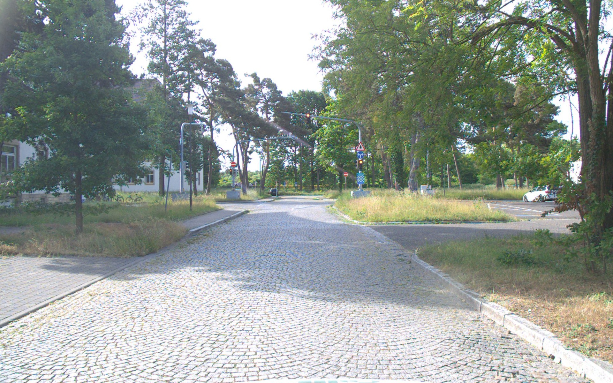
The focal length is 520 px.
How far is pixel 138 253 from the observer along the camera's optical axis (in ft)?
41.4

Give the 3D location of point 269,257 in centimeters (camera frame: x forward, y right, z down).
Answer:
(1136, -92, 145)

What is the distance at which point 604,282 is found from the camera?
23.9 feet

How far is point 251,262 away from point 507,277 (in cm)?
506

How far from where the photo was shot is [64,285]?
8.86 m

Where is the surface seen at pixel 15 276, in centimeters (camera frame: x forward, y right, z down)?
(964, -553, 157)

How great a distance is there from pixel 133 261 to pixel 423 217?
545 inches

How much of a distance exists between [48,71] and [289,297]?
10.3m

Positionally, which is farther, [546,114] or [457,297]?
[546,114]

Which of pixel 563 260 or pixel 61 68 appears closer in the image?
pixel 563 260

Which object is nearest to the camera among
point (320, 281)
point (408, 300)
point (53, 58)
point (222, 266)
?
point (408, 300)

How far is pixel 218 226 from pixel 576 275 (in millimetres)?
16835

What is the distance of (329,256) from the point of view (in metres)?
11.7

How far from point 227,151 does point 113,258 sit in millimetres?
50449

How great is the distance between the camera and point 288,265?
1010 cm

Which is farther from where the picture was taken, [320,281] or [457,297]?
[320,281]

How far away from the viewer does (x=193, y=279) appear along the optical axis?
8.81 metres

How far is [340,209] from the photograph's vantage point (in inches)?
1353

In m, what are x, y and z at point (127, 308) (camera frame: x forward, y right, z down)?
(6.83, -2.43, 1.52)

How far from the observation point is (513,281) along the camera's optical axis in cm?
741

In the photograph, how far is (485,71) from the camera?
36.8 feet

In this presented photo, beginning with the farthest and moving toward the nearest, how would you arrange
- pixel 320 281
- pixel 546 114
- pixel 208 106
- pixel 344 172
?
pixel 344 172
pixel 208 106
pixel 546 114
pixel 320 281

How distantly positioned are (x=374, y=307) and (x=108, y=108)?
1222 centimetres
